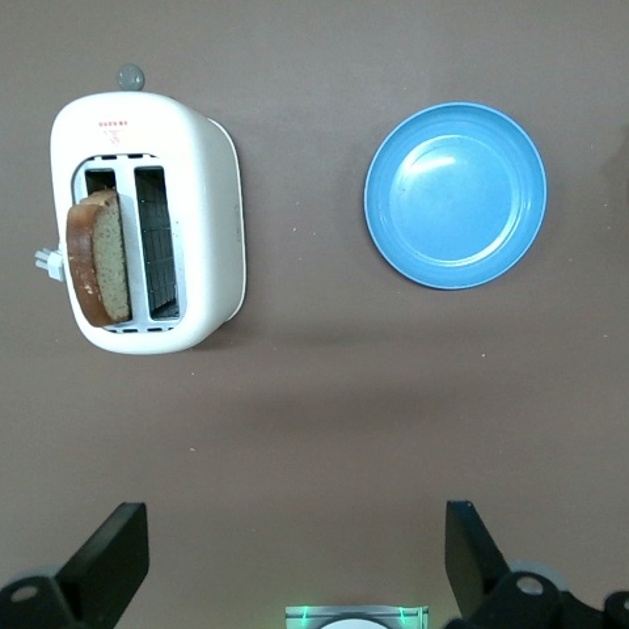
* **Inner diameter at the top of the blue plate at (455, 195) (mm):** 184 millimetres
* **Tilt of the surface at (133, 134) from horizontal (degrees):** 6°
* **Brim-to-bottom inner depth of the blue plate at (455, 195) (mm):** 14 millimetres
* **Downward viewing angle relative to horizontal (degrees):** 78°
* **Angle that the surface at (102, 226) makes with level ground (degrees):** 88°
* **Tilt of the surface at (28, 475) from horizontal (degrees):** 0°
